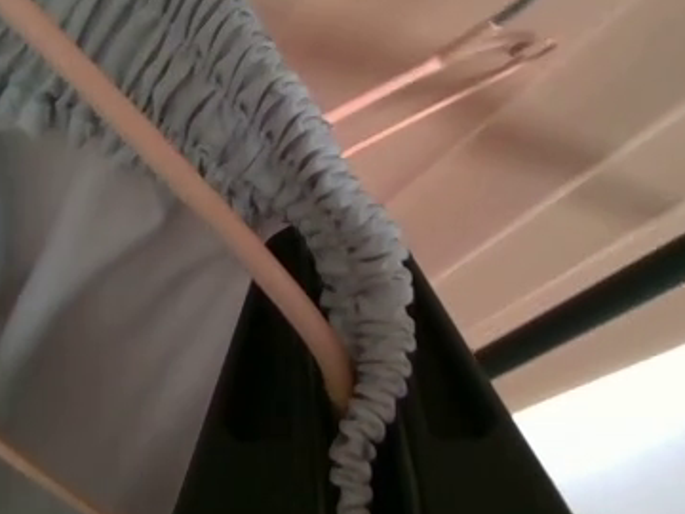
How far is point (562, 75) from me, looking through this camera?
47.3 cm
is point (415, 177) further away than 20 cm from cam
Return a boolean.
True
What is the direct line distance between point (415, 177) and point (476, 139)?
5.8 cm
